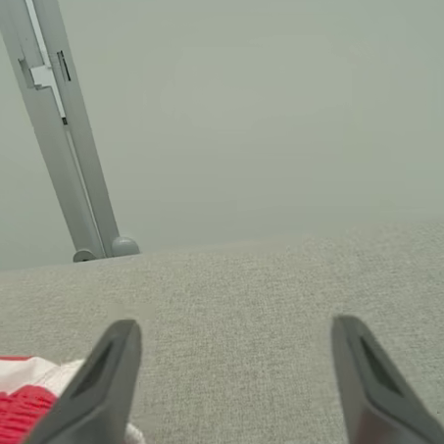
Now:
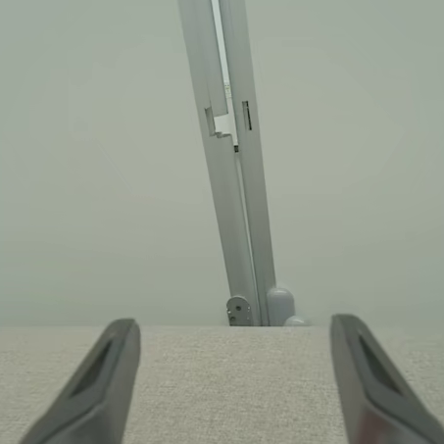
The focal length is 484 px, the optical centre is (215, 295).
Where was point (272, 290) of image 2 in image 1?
[117, 240]
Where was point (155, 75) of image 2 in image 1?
out of view
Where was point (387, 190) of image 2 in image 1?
[205, 133]
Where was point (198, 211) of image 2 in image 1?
[28, 166]
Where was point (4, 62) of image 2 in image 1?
out of view
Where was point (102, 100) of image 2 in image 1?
out of view
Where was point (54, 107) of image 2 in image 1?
out of view
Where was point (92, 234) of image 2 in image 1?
out of view
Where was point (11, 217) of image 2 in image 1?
out of view
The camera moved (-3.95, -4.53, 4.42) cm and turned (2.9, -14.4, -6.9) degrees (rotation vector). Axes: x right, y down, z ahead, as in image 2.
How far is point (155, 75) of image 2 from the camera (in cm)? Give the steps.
In image 1: out of view, so can't triangulate
Estimated depth ≈ 59.9 cm
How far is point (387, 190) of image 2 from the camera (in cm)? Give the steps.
In image 1: (205, 133)
Lens distortion: small
With the camera's turn undone = (205, 133) rotated by (-2.9, 14.4, 6.9) degrees = (346, 163)
Disparity in x = 346 − 387 = -41 px
Pixels from centre = 346 − 215 = 131 px
Depth = (focal length × move right − pixels from centre × move ahead) ÷ disparity = (484 × (-3.95) − 131 × 4.42) ÷ (-41) = (-1911.8 − 579.02) ÷ (-41) = -2490.82 ÷ (-41) = 60.8 cm
